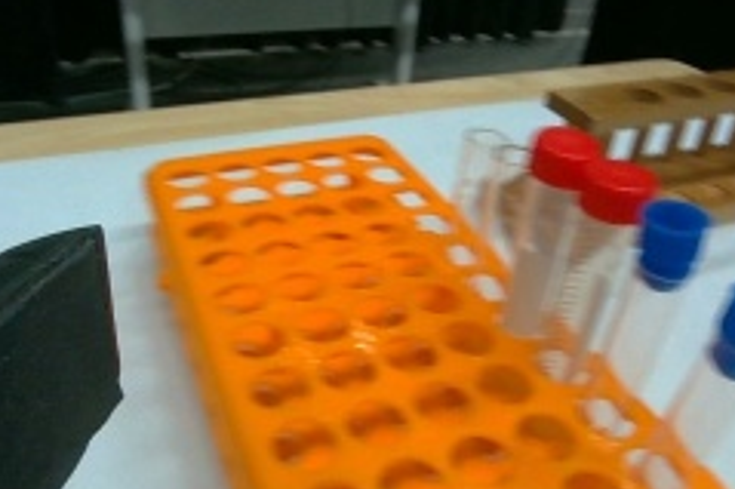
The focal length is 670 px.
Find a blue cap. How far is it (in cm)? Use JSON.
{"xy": [675, 219], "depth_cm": 17.0}
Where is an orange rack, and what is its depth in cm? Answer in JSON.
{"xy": [429, 481], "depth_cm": 18.5}
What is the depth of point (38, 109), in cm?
182.6
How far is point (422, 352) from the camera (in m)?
0.226
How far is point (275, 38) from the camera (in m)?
2.305
